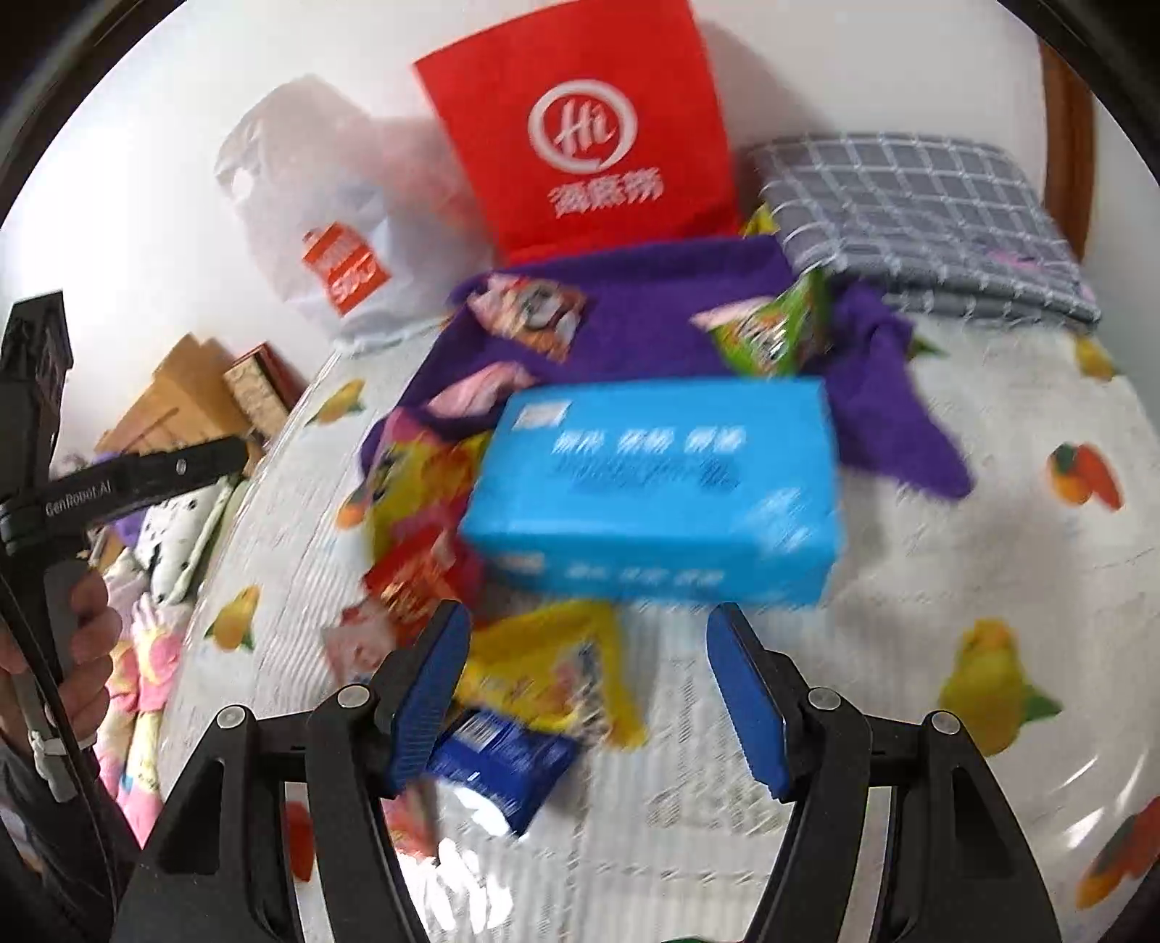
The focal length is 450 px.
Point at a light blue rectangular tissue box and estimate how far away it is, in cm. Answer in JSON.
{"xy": [650, 489], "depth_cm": 16.7}
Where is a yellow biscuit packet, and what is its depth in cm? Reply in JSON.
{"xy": [549, 669], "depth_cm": 16.2}
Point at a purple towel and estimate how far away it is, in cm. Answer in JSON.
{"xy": [646, 292], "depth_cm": 34.9}
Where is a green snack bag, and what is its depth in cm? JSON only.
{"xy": [759, 335], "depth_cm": 23.0}
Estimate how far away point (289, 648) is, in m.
0.24
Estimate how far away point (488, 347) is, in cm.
36.5
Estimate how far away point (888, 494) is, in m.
0.19
